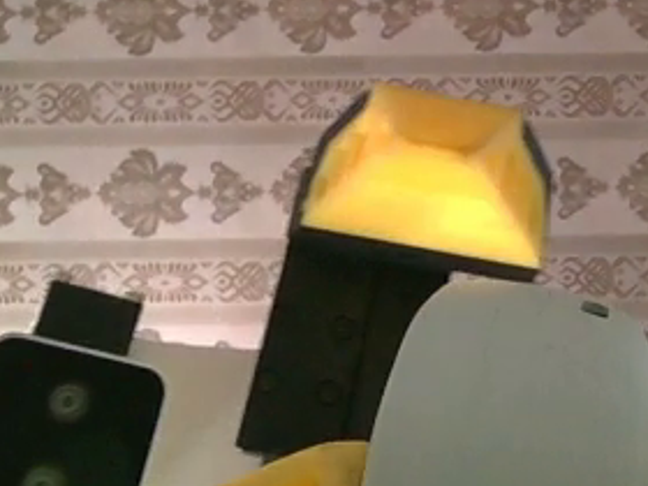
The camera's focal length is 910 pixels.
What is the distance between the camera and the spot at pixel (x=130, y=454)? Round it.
22cm or so.
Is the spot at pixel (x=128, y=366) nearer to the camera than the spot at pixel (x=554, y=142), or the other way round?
It's the spot at pixel (x=128, y=366).
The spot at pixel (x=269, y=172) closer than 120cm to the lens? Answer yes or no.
Yes.
